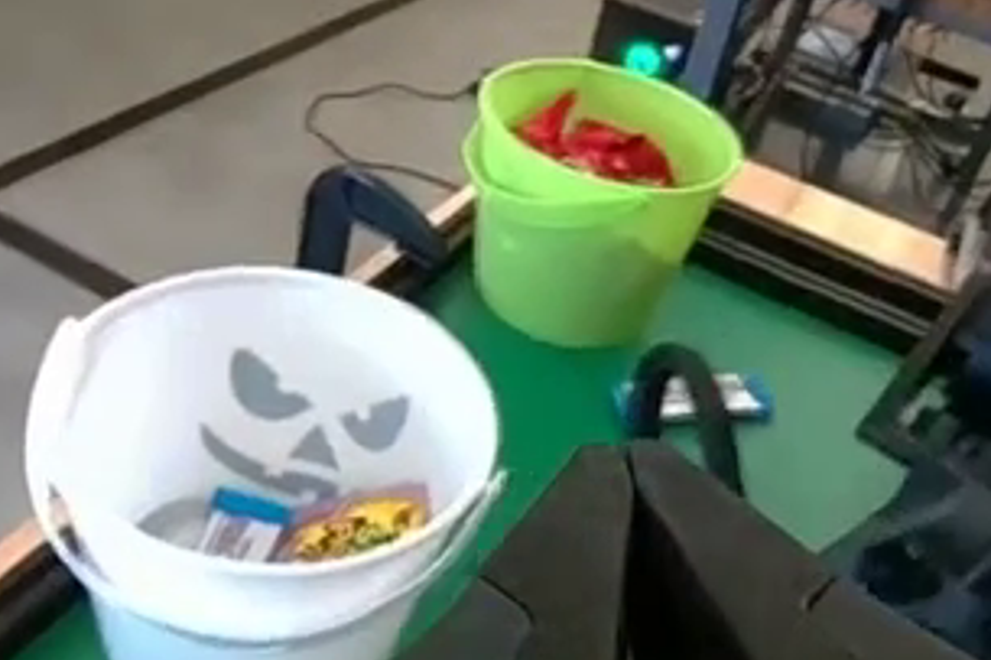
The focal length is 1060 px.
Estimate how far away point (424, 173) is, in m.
2.40
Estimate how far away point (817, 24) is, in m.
2.81
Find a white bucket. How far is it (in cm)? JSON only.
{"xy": [264, 382], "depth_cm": 41.8}
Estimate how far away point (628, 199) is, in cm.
53.9
